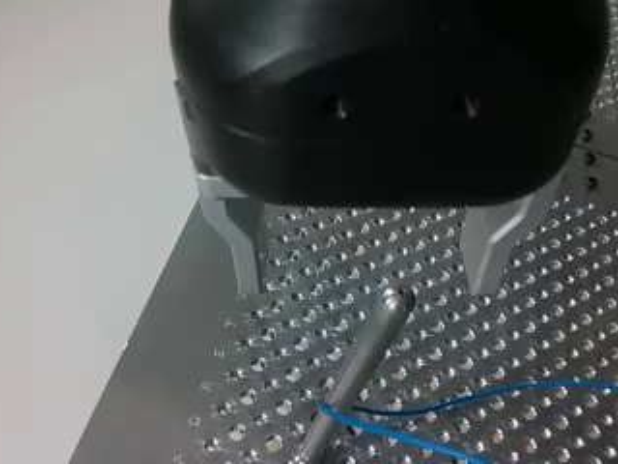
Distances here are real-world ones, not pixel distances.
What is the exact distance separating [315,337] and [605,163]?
1.032 feet

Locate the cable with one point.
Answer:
(487, 393)

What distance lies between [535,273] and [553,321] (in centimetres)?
3.8

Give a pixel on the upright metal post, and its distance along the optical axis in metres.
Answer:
[387, 312], 0.186 metres

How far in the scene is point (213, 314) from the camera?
0.345 meters

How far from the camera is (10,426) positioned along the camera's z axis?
29.1 centimetres

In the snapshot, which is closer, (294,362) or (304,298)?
(294,362)

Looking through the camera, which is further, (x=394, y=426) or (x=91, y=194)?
(x=91, y=194)

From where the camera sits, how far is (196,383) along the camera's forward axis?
1.042 feet

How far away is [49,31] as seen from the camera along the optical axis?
488mm

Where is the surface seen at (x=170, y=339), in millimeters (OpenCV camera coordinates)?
(-78, 60, 331)

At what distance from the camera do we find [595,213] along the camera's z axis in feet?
1.499

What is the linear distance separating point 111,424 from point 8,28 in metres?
0.348

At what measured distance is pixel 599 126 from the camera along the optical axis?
528 mm

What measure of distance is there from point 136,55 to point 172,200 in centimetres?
16.2

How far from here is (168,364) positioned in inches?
12.66

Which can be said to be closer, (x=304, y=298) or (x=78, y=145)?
(x=304, y=298)

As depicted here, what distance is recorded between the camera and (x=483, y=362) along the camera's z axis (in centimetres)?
35.7

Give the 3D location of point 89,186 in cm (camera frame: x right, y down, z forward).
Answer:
(-14.5, -3.0, 39.6)
